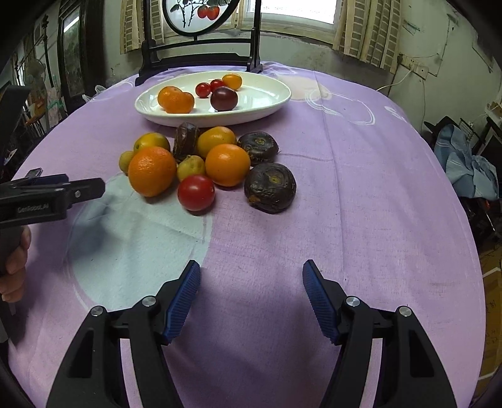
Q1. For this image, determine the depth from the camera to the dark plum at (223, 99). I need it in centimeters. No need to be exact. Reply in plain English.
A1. The estimated depth of the dark plum at (223, 99) from the camera is 23 cm.

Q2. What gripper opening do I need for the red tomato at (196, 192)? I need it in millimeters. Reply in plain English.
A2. The physical width of the red tomato at (196, 192) comes out to 30 mm.

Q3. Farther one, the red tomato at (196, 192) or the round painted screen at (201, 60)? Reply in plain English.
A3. Ranking the red tomato at (196, 192) and the round painted screen at (201, 60) by depth, the farther comes out as the round painted screen.

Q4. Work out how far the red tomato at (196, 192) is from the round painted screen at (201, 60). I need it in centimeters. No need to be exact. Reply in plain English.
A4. Going straight from the red tomato at (196, 192) to the round painted screen at (201, 60) covers 50 cm.

